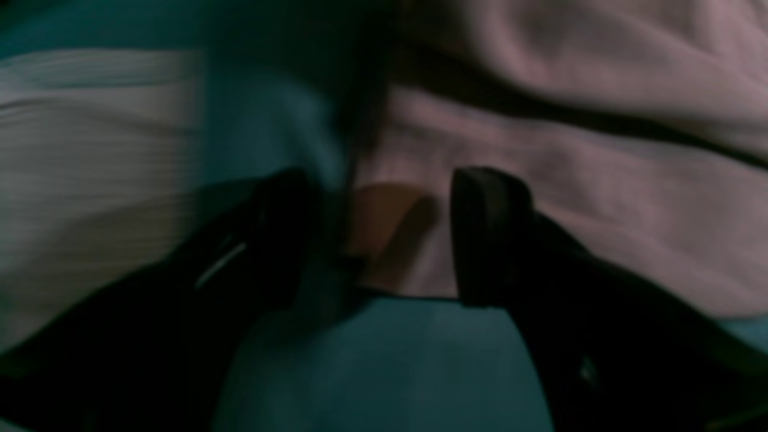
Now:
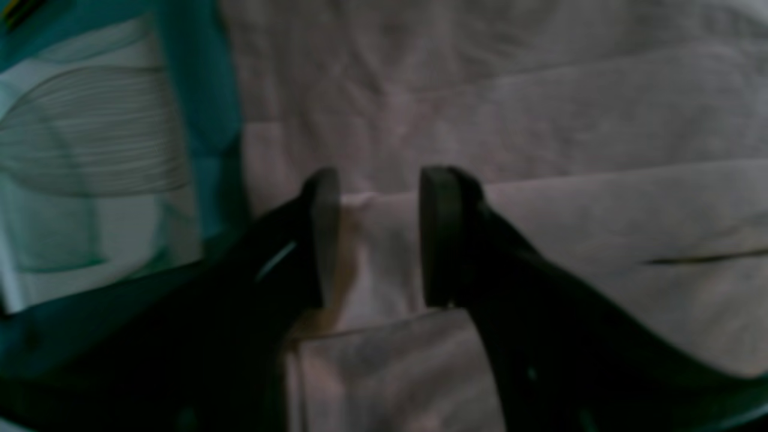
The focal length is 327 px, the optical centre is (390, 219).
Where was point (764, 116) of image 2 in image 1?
out of view
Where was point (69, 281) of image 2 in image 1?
out of view
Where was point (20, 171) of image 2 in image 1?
out of view
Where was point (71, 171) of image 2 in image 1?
out of view
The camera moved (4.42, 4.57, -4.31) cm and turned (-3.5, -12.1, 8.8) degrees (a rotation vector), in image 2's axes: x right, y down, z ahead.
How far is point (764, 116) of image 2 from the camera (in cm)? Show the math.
In image 1: out of view, so can't triangulate
Depth by eye ≈ 16.8 cm
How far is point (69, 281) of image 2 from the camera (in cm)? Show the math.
In image 1: out of view, so can't triangulate
Depth by eye ≈ 15.4 cm
